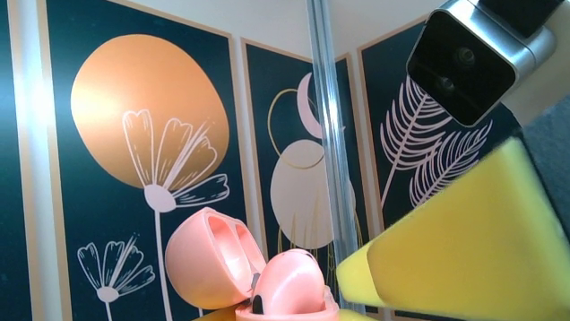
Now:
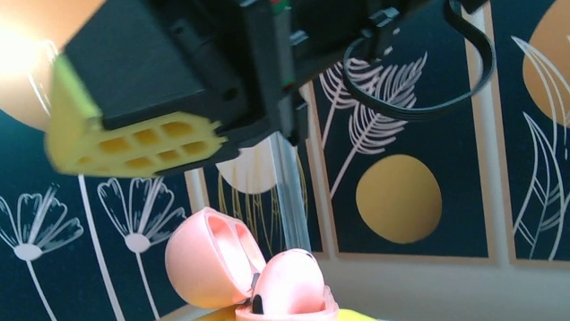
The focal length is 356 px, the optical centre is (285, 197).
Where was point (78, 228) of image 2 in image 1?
[151, 274]
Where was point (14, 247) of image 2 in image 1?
[97, 289]
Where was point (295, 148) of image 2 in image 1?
[353, 206]
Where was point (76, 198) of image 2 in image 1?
[152, 247]
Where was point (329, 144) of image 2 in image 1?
[388, 206]
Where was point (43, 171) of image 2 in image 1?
[128, 222]
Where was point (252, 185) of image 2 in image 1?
[309, 239]
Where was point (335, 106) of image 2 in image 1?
[396, 167]
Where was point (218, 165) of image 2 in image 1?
[278, 219]
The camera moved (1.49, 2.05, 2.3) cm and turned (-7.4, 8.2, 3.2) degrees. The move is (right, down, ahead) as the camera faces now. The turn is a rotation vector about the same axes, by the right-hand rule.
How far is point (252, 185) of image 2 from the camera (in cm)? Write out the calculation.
In image 1: (309, 239)
Lens distortion: small
Without the rotation = (309, 239) rotated by (7.4, -8.2, -3.2) degrees = (259, 193)
Parallax in y = 193 - 185 = 8 px, too small to triangulate
Estimated depth ~ 78.6 cm
